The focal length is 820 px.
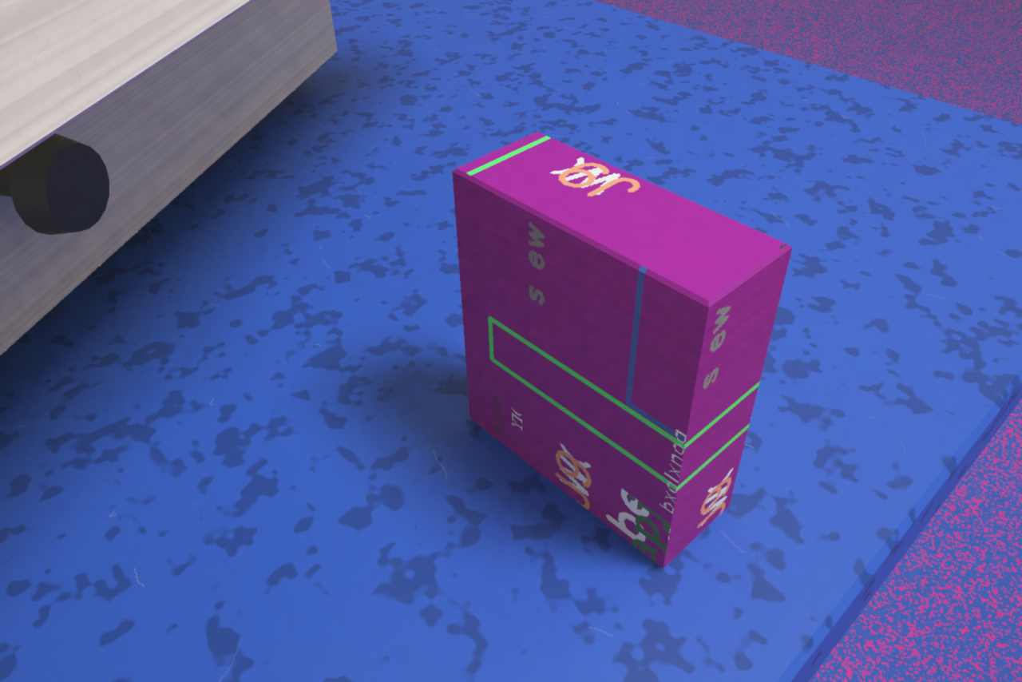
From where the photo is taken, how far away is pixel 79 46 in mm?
111

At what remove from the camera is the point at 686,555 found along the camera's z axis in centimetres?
20.1

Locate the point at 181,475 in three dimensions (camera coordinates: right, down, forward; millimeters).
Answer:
(-90, 37, 223)

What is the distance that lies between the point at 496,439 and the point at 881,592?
3.530 ft

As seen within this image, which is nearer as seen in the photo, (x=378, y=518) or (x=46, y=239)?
(x=378, y=518)

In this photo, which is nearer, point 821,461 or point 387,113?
point 821,461

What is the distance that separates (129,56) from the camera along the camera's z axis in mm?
120

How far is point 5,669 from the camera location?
0.595 feet

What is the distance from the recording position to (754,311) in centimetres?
16.1

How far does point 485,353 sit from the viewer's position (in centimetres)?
21.3

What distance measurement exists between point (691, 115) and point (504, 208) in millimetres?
241

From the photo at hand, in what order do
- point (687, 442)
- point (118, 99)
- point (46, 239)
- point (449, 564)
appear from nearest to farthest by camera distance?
point (687, 442), point (449, 564), point (46, 239), point (118, 99)

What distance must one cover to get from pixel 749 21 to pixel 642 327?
297.5cm

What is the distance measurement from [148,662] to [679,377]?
0.132 metres

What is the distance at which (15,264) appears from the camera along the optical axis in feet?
0.790

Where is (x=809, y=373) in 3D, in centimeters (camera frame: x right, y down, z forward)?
(9.1, 1.0, 25.0)

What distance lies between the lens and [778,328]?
266 millimetres
